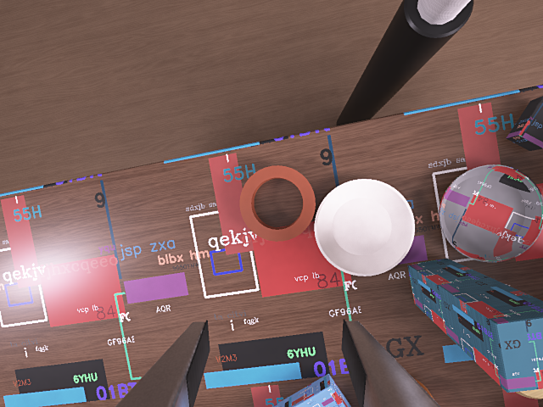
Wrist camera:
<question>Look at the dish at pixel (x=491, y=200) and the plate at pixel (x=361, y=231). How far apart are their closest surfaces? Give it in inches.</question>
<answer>1.3 inches.</answer>
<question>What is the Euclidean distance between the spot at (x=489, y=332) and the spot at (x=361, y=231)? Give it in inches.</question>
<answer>7.6 inches.</answer>
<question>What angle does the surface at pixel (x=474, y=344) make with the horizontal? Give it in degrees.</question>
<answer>90°.</answer>
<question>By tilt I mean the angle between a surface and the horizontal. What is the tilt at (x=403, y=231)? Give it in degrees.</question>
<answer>30°.</answer>
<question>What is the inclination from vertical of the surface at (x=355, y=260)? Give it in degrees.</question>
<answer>63°.</answer>
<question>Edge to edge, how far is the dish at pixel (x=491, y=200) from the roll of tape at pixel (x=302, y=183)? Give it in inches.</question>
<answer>6.8 inches.</answer>
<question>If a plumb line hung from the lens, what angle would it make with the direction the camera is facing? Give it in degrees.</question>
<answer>6°.</answer>
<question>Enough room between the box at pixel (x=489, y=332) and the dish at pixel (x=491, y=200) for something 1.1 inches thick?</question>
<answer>No.</answer>
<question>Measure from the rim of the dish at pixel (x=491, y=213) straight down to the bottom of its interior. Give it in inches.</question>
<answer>0.6 inches.</answer>
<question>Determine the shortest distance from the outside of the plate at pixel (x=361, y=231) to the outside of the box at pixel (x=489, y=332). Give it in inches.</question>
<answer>0.7 inches.</answer>
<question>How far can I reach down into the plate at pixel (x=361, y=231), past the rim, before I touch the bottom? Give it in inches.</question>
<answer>0.5 inches.</answer>
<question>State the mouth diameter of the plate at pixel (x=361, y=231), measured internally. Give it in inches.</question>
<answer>5.3 inches.</answer>
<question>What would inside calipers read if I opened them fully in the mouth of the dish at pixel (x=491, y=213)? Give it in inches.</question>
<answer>5.2 inches.</answer>
